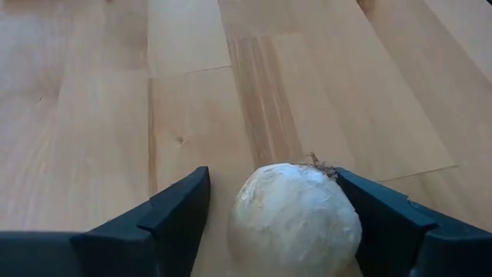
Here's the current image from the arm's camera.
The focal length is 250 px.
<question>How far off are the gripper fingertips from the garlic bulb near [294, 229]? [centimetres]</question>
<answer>3.6</answer>
